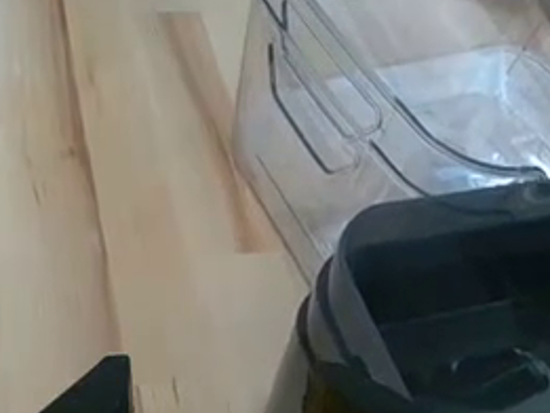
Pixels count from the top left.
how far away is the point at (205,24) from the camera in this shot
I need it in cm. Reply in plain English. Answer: Along the camera's viewing axis, the point at (205,24) is 47.5 centimeters out.
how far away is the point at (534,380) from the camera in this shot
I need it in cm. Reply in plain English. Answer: Along the camera's viewing axis, the point at (534,380) is 34.8 centimeters out.
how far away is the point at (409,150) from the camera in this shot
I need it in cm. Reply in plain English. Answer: Along the camera's viewing axis, the point at (409,150) is 44.5 centimeters out.
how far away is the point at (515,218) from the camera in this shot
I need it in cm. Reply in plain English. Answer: Along the camera's viewing axis, the point at (515,218) is 27.2 centimeters out.
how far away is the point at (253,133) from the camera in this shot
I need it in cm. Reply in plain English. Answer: Along the camera's viewing axis, the point at (253,133) is 41.9 centimeters out.
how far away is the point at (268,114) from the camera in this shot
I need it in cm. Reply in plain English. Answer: Along the camera's viewing axis, the point at (268,114) is 43.2 centimeters out.
